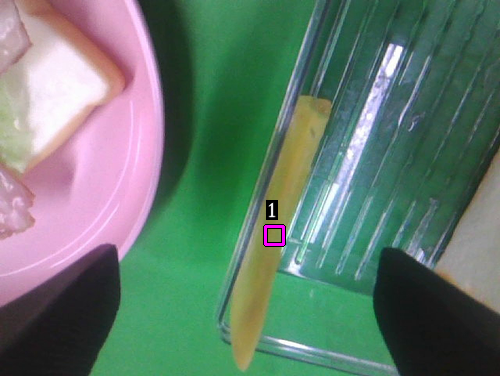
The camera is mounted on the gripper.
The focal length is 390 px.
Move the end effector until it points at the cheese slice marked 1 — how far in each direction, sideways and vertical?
For a straight-on approach to the cheese slice marked 1, shift the end effector 0.007 meters to the right and 0.015 meters up.
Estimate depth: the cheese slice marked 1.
The cheese slice marked 1 appears at a camera distance of 0.114 meters.
